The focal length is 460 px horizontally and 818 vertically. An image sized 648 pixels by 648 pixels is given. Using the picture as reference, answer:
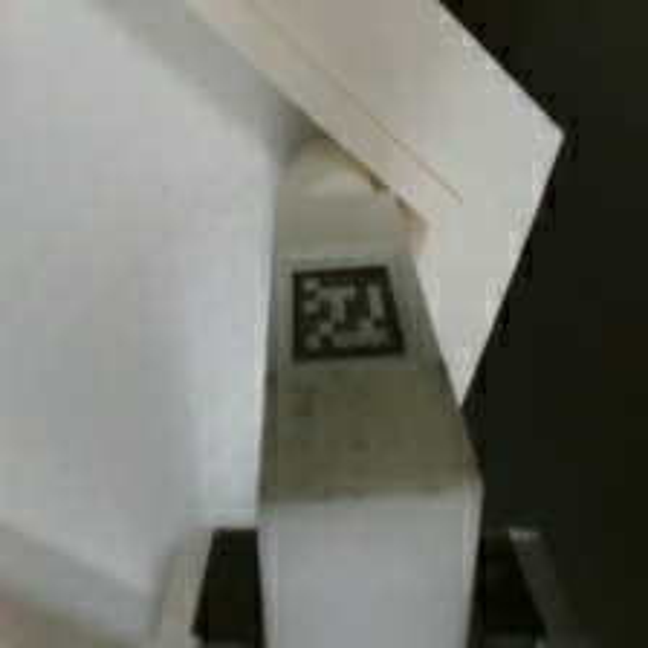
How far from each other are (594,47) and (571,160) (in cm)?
2.0

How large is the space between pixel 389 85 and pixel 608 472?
14.1 cm

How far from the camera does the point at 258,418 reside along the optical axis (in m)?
0.164

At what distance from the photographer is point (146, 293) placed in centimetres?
14.8

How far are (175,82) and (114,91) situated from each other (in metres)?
0.017

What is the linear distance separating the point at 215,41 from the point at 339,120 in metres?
0.043

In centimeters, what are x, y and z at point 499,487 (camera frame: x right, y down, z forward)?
(6.8, 3.8, 18.3)

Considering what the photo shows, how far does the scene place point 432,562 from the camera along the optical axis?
0.061 meters

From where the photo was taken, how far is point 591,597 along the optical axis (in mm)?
204

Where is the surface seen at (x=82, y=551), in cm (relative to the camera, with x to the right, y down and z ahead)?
(-9.1, 4.8, 16.9)

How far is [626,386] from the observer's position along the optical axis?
7.00 inches

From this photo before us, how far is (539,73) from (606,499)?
109 millimetres

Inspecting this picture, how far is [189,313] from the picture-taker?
0.497 ft

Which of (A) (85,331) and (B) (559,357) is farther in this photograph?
(B) (559,357)

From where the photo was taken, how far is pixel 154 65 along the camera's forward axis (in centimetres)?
13.2

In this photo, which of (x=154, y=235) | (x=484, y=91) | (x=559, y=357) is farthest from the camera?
(x=559, y=357)

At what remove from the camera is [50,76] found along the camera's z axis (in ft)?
0.425

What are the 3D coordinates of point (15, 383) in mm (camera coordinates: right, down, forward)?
(-103, 12, 150)

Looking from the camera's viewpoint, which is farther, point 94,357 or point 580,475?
point 580,475

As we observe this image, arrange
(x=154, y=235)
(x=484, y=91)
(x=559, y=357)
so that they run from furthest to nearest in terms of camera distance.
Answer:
(x=559, y=357)
(x=154, y=235)
(x=484, y=91)

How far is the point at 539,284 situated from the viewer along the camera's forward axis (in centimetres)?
16.3

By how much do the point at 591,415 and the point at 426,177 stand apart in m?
0.106
